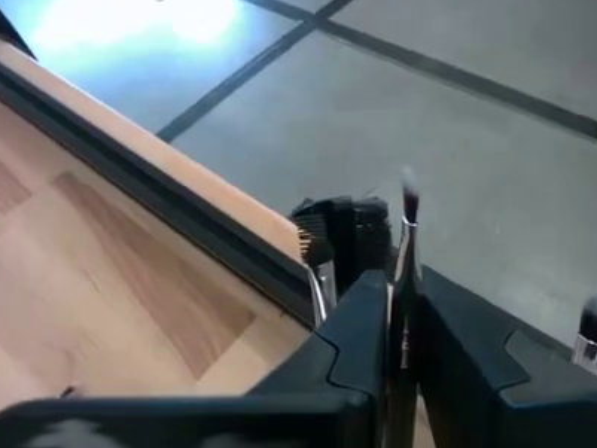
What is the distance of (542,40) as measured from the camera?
1.565 meters

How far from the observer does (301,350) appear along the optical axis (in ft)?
0.231

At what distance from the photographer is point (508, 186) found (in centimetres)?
126.1

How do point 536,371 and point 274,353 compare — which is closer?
point 536,371

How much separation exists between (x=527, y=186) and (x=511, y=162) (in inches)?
3.64

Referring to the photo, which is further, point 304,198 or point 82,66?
point 82,66

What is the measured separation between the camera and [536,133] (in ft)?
4.416

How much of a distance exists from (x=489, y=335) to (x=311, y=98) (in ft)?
5.173

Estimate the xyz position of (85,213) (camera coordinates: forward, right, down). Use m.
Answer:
(0.302, -0.124, -0.006)

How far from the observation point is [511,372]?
0.198ft

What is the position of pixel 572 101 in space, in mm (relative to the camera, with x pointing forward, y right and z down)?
(1388, 845, -377)

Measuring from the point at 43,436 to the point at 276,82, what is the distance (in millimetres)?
1701

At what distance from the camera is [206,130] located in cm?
158.7

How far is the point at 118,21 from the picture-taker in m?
2.053

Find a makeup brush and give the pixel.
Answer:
(399, 270)

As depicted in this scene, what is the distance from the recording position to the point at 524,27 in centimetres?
162.1

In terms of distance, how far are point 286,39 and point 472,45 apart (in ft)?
2.222

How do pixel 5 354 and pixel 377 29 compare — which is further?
pixel 377 29
